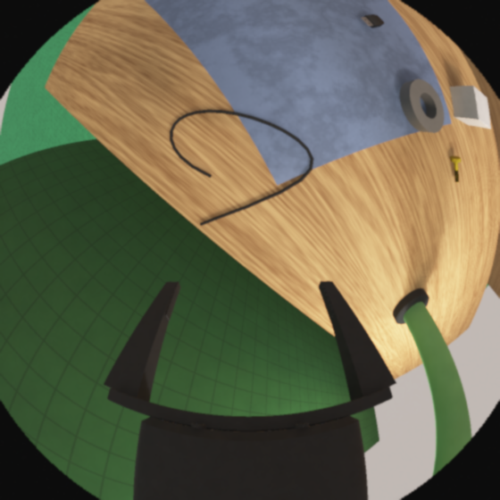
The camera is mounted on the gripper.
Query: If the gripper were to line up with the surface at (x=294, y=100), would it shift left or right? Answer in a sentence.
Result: To grasp the surface at (x=294, y=100), the jaws have to slide right.
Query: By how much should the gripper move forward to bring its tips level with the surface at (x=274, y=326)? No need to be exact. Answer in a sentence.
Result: In the pointing direction, the distance still to close between the jaws and the surface at (x=274, y=326) is 0.19 m.
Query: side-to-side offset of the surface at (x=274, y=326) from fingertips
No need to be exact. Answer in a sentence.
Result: The side offset from the fingertips to the surface at (x=274, y=326) works out to 0.07 m to the right.
